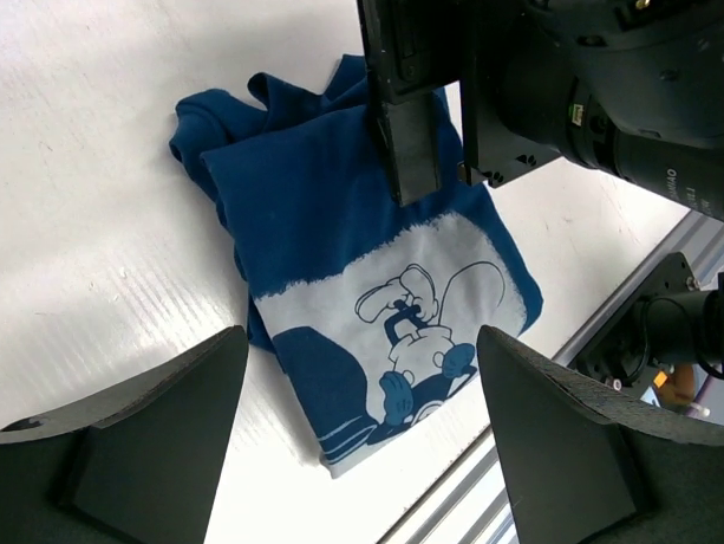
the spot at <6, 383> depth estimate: 7.8 inches.
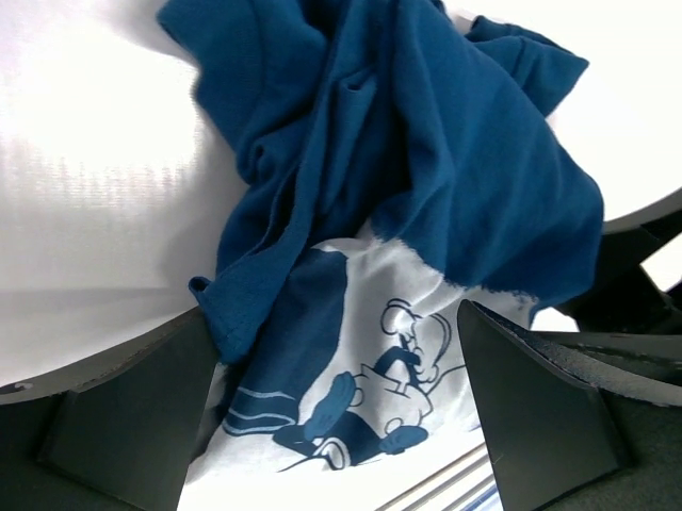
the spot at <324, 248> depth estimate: 5.6 inches.
